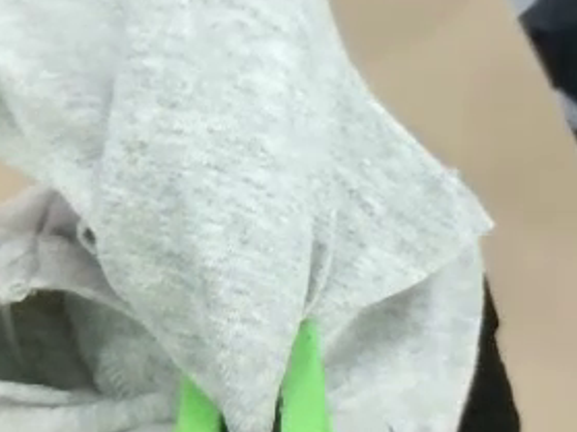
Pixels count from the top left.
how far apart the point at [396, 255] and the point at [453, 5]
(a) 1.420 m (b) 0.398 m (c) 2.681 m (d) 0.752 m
(b)
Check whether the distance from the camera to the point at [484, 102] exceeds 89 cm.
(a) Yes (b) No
(b)
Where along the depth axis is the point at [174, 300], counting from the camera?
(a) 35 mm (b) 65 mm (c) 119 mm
(c)
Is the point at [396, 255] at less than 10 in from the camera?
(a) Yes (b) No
(a)
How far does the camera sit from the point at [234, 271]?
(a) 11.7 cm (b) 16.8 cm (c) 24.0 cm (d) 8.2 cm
(a)
